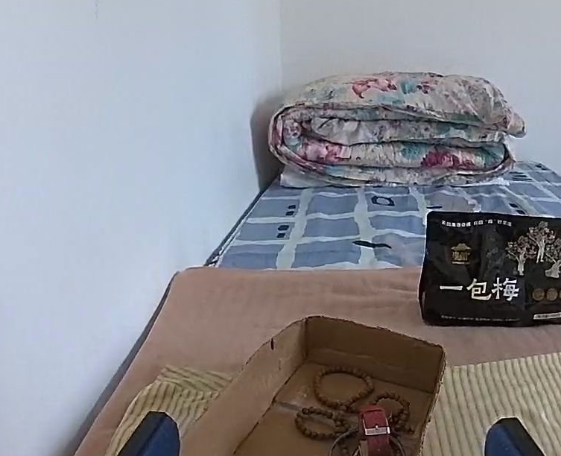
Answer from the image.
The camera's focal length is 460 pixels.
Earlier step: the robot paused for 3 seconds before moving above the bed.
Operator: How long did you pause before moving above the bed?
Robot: 3 seconds
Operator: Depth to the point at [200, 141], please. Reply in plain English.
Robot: Looks like 89.9 centimeters.
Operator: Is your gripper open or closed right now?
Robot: Your gripper is open, with its two fingers spread wide apart.
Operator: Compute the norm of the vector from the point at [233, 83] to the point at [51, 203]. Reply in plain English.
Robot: approx 75.1 centimeters
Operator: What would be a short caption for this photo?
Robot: Open box of bracelets on a bed
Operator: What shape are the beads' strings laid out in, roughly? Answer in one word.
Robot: Circular
